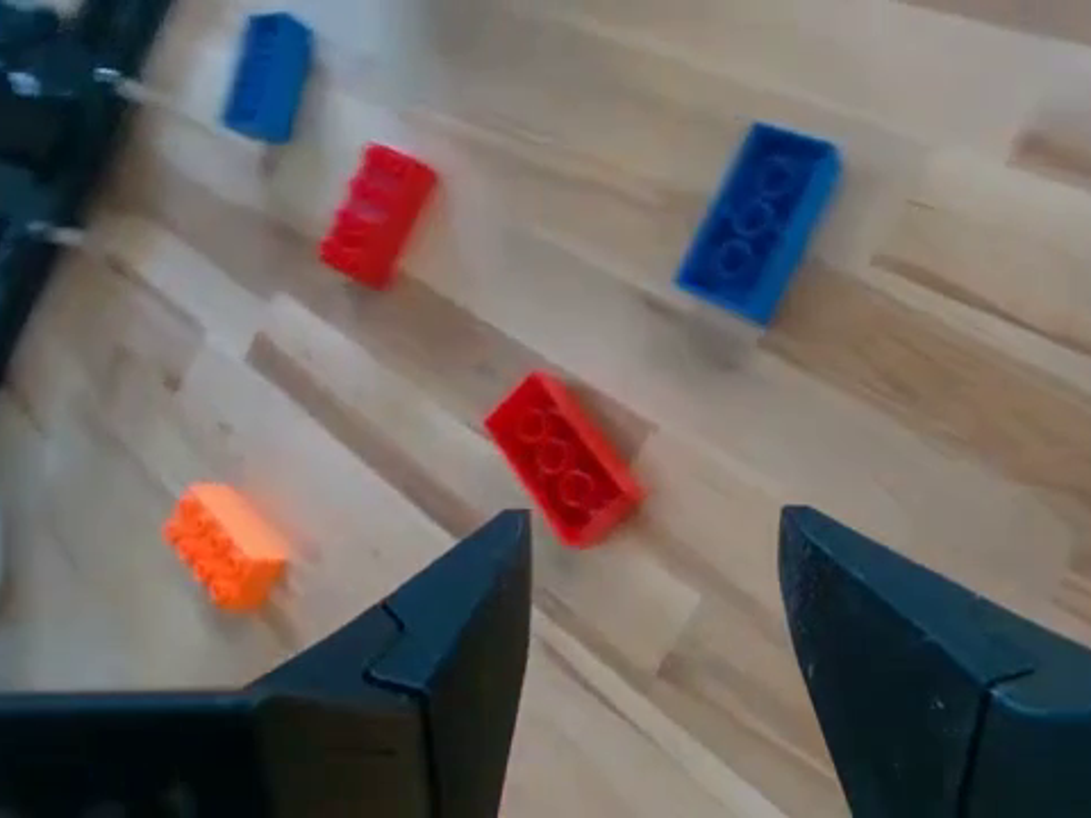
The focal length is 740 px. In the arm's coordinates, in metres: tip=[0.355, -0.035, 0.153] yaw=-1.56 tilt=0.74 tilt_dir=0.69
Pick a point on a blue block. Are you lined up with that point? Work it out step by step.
Blue block: pixel (753, 237)
Spot straight below the gripper: (867, 549)
Error right in the image ~ -0.026 m
Error up in the image ~ 0.106 m
Image right, in the arm's axes = (cos(yaw), sin(yaw)) = (cos(-1.56), sin(-1.56)) = (0.011, -1.000)
Image up, in the arm's axes = (-sin(yaw), cos(yaw)) = (1.000, 0.011)
Move = error right * image right + error up * image up = -0.026 * (0.011, -1.000) + 0.106 * (1.000, 0.011) = (0.106, 0.027) m
Goal = tip + move = (0.355, -0.035) + (0.106, 0.027) = (0.461, -0.008) m
Distance to move = sqrt(0.106**2 + 0.027**2) = 0.109 m
Lined up (within 0.02 m)? 0.109 >= 0.02, so no
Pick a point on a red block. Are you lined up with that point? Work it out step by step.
Red block: pixel (576, 478)
Spot straight below the gripper: (867, 549)
Error right in the image ~ -0.099 m
Error up in the image ~ 0.027 m
Image right, in the arm's axes = (cos(yaw), sin(yaw)) = (cos(-1.56), sin(-1.56)) = (0.011, -1.000)
Image up, in the arm's axes = (-sin(yaw), cos(yaw)) = (1.000, 0.011)
Move = error right * image right + error up * image up = -0.099 * (0.011, -1.000) + 0.027 * (1.000, 0.011) = (0.026, 0.099) m
Goal = tip + move = (0.355, -0.035) + (0.026, 0.099) = (0.381, 0.064) m
Distance to move = sqrt(0.026**2 + 0.099**2) = 0.102 m
Lined up (within 0.02 m)? 0.102 >= 0.02, so no
